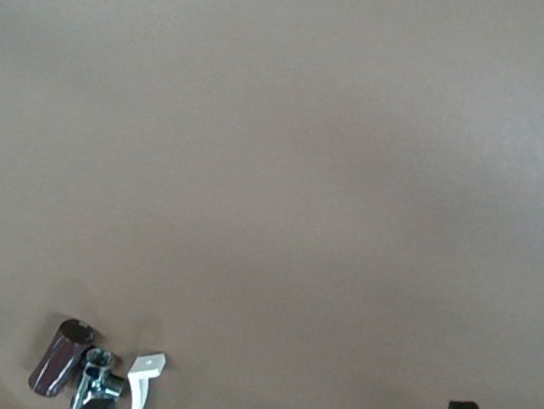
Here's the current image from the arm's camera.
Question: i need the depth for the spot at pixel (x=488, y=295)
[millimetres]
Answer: Its depth is about 468mm.

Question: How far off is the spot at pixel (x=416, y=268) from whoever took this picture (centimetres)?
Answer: Approximately 46cm.

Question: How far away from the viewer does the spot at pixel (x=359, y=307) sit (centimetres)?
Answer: The depth is 47cm.

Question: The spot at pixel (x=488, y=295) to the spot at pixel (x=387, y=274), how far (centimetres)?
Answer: They're about 9cm apart.

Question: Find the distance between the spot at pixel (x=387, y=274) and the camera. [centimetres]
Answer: It's about 46cm away.

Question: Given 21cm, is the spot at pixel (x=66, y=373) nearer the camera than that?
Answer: nope

